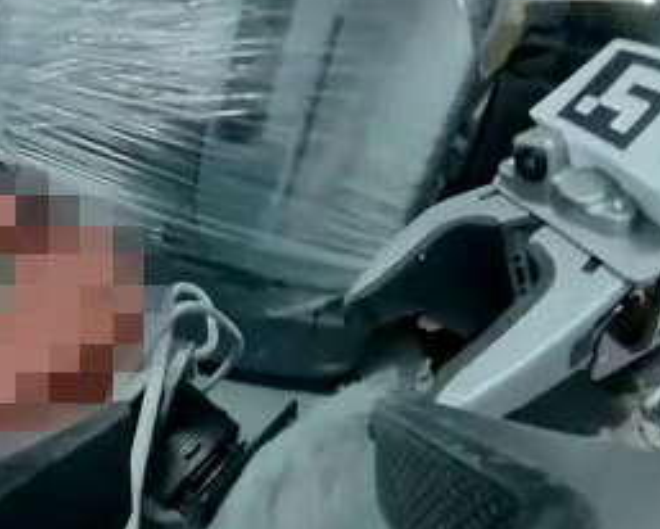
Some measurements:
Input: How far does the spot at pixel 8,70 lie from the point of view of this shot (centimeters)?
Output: 33.3 cm.
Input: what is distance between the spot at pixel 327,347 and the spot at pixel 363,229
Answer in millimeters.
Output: 233 mm.
